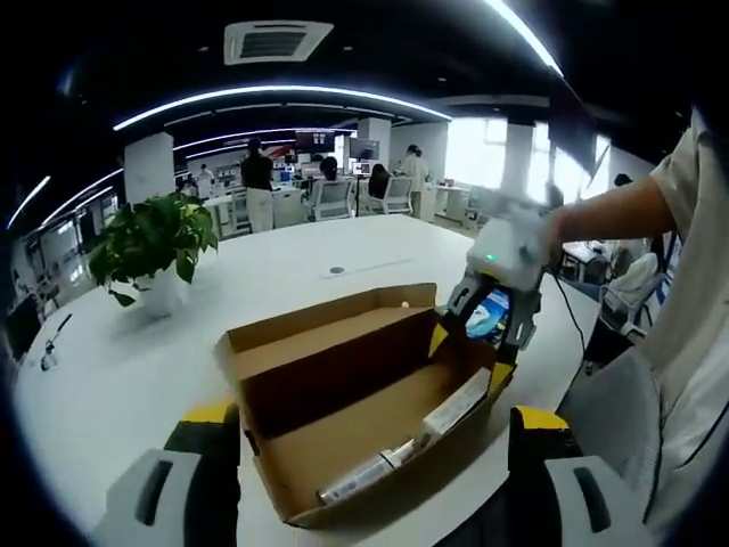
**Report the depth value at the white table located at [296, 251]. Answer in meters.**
0.783 meters

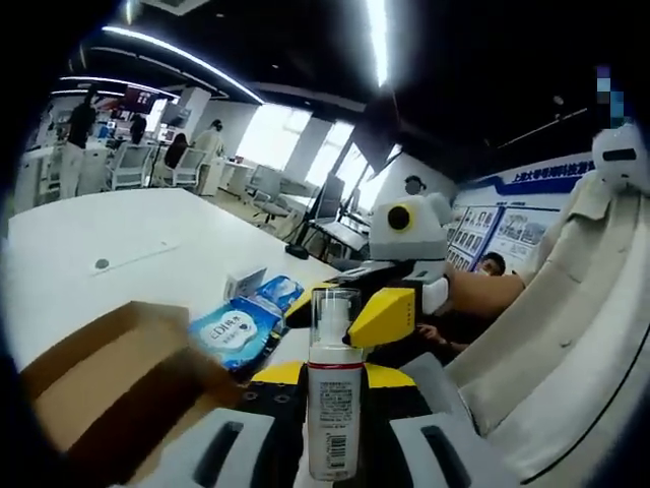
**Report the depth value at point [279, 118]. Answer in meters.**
3.937 meters

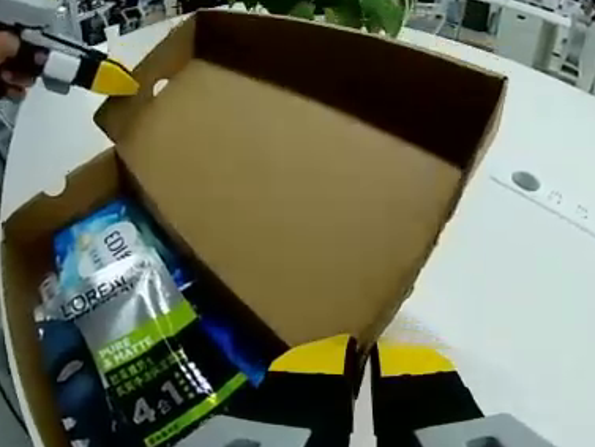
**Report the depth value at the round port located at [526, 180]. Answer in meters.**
0.348 meters

